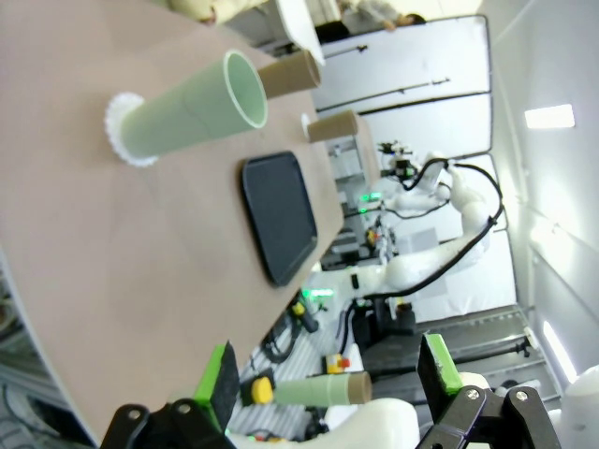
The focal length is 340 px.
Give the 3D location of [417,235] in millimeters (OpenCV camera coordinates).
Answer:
(996, 42, 2736)

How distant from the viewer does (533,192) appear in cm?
343.7

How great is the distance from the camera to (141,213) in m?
0.376

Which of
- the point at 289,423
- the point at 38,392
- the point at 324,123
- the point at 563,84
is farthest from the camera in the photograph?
the point at 563,84

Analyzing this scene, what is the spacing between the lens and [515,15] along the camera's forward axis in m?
2.621

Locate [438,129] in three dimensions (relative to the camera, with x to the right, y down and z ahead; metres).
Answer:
(1.732, -1.248, 3.866)

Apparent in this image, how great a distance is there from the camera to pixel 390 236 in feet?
9.834

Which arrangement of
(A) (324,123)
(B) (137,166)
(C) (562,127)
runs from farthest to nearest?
(C) (562,127), (A) (324,123), (B) (137,166)

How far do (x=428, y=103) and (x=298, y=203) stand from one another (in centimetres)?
358.3

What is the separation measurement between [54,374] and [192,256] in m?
0.253

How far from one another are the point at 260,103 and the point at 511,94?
4335 millimetres

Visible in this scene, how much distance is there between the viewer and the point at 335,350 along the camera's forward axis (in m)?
1.369

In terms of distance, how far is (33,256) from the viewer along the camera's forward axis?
235 millimetres

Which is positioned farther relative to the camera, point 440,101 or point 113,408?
point 440,101

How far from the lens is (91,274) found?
0.965 feet

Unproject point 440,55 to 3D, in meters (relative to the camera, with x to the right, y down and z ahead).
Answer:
(1.692, -2.086, 3.464)

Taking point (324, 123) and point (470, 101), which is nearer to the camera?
point (324, 123)

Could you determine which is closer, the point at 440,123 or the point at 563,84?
the point at 563,84

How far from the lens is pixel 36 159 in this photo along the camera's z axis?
24.8 cm

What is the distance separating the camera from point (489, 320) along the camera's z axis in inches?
160.41

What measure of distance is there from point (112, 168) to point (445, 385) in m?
0.377

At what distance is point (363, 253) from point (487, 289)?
2491mm

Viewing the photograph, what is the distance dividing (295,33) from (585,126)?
2595mm
